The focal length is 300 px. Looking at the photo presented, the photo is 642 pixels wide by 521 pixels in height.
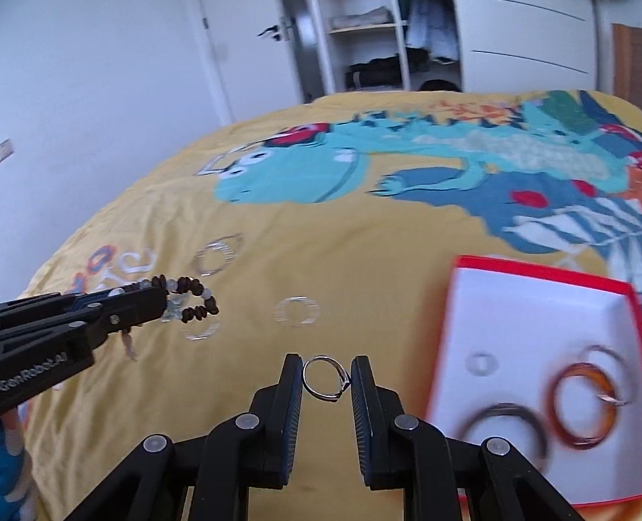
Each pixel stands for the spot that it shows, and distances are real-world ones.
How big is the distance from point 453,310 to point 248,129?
99.5cm

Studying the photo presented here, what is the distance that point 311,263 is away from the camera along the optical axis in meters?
0.350

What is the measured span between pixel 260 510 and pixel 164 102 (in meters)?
2.238

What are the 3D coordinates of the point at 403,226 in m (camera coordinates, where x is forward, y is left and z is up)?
(0.364, -0.101, 0.043)

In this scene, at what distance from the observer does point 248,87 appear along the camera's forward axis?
1881mm

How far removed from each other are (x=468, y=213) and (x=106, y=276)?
1.870 ft

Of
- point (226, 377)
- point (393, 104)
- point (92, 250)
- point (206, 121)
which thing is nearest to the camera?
point (226, 377)

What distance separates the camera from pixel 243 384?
0.245 meters

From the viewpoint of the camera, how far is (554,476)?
12.1 cm

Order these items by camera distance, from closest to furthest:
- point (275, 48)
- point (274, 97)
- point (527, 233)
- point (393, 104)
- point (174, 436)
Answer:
point (174, 436)
point (527, 233)
point (393, 104)
point (275, 48)
point (274, 97)

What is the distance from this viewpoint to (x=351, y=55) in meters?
1.538

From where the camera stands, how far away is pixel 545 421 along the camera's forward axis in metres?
0.155

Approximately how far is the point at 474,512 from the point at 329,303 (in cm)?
25.3

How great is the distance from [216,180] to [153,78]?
5.441 feet

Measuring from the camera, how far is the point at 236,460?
5.8 centimetres

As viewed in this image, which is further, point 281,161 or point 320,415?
point 281,161

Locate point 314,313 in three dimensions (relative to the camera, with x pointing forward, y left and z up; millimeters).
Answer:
(294, 6, -51)

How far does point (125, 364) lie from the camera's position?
0.930 ft

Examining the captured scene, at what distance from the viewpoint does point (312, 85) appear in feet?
5.746

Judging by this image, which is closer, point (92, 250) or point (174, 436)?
point (174, 436)

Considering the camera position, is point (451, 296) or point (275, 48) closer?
point (451, 296)

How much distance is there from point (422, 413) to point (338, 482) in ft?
0.262

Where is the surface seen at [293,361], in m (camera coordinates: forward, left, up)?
(0.110, 0.011, -0.038)
